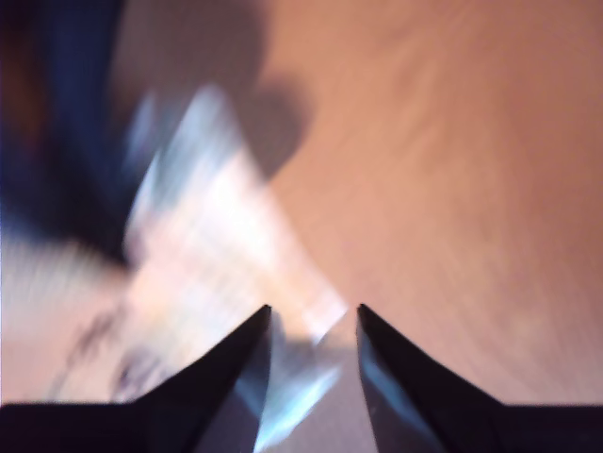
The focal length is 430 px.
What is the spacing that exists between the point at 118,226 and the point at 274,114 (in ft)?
0.260

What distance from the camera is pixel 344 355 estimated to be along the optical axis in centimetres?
16.8

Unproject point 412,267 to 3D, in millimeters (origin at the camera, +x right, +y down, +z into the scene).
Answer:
(44, 16, 181)

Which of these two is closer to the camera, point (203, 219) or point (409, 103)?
point (203, 219)

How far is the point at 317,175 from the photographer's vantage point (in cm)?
18.1

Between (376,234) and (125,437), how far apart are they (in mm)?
140

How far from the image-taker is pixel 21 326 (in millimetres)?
148

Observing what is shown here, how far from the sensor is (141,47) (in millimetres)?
176

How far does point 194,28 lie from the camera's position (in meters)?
0.182

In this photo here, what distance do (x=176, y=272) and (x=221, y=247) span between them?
19 millimetres

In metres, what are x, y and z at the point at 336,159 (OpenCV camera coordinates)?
(0.013, -0.030, 0.184)

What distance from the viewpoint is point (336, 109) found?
18.9cm

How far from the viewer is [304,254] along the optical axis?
0.567 feet

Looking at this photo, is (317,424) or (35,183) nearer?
(35,183)

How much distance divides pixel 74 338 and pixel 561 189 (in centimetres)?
21.7

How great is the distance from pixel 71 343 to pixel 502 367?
6.63 inches

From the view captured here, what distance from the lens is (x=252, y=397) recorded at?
103 mm

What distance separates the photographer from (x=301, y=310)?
168mm

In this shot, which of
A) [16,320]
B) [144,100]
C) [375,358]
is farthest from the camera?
[144,100]

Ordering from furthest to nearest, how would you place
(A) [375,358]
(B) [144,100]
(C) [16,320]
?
(B) [144,100]
(C) [16,320]
(A) [375,358]

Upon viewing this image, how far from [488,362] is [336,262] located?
0.076 m

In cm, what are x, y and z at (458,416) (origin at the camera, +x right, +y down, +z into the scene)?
(2.3, 2.8, 6.4)

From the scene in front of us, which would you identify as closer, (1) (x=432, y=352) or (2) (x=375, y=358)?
(2) (x=375, y=358)
